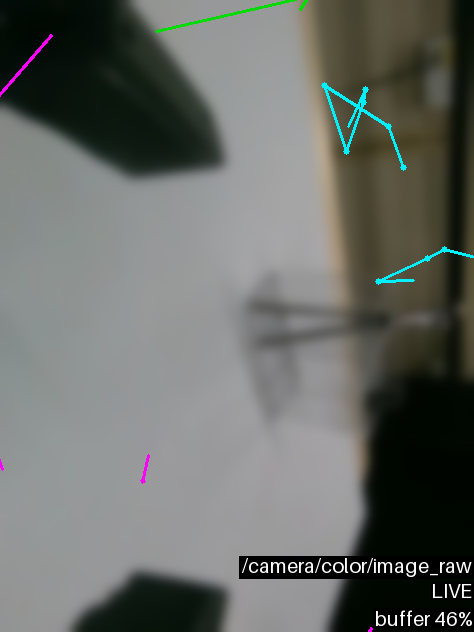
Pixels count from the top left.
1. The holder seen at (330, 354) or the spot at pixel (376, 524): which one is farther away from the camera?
the spot at pixel (376, 524)
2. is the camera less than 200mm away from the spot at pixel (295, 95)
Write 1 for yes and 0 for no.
0
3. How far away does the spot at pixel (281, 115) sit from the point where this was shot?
about 359mm
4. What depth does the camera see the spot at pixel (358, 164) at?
about 1486mm
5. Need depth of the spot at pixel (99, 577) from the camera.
about 226mm
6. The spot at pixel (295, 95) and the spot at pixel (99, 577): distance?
about 385mm
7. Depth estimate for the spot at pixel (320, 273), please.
about 341mm
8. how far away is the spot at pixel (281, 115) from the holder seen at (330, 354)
about 201mm
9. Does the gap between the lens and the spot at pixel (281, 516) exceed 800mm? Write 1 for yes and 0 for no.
0
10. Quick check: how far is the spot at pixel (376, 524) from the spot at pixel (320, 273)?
about 1143mm
